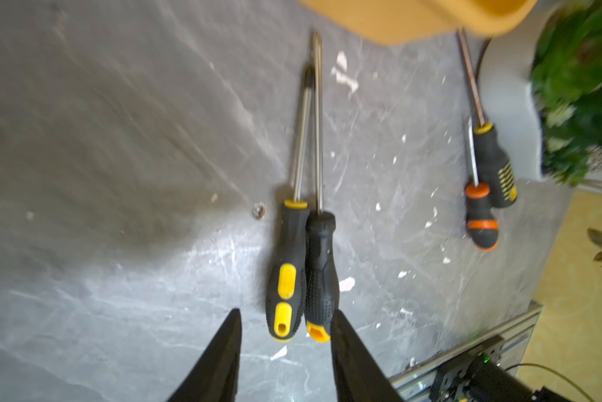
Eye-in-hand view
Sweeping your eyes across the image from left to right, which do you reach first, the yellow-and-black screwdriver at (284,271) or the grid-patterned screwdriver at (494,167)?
the yellow-and-black screwdriver
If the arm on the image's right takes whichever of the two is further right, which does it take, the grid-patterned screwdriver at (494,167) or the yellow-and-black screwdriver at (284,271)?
the grid-patterned screwdriver
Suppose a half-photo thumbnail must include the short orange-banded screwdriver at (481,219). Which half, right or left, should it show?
right
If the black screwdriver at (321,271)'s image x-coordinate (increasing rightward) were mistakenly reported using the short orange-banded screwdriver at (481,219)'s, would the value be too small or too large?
too large
